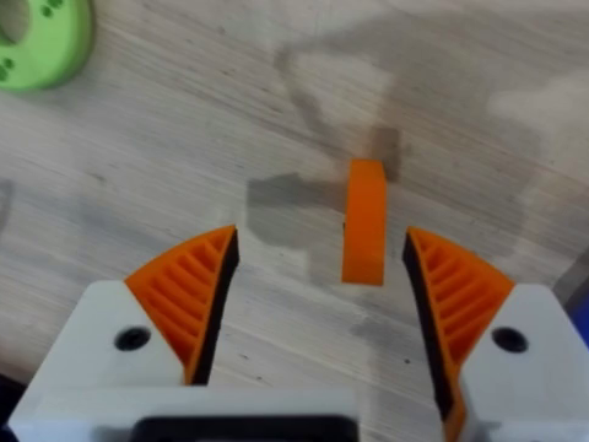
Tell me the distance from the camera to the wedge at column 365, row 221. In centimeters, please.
21.1
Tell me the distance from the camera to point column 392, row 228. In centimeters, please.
29.2
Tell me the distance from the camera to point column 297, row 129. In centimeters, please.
27.5
